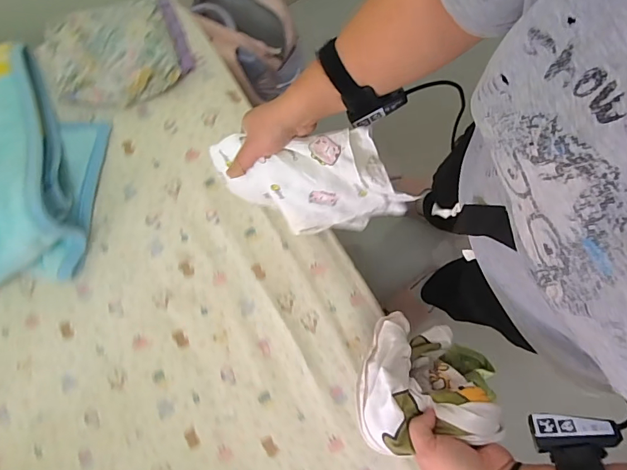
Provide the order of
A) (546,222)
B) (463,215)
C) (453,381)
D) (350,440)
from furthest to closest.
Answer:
(350,440) > (453,381) > (463,215) > (546,222)

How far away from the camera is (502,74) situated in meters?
0.246

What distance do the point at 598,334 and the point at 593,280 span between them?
0.032 metres

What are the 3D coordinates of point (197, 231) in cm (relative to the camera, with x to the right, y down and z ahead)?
(-20.4, -0.8, 75.1)

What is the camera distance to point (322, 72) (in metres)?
0.409

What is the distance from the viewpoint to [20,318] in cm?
72.9

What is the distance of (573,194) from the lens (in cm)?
22.4

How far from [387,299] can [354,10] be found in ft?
3.163

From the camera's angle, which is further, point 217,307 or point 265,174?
point 217,307

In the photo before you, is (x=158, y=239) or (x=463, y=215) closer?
(x=463, y=215)

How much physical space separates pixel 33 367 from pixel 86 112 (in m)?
0.445

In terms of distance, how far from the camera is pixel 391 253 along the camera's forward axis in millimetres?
1204

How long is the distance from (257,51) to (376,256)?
632mm

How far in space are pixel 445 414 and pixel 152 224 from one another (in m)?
0.561

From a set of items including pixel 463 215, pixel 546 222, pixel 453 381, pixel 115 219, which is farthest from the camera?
pixel 115 219

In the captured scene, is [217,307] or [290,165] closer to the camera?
[290,165]

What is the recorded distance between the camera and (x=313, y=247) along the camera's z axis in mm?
748

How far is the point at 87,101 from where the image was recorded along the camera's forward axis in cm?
76.5

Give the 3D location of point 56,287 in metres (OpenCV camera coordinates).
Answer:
(-0.434, 0.086, 0.739)

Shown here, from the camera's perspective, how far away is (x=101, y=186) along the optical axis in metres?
0.769

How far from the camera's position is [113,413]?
0.704 m

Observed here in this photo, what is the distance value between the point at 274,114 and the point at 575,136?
31.3cm

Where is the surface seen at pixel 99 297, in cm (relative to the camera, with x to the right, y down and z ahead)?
(-36.4, 10.4, 74.2)
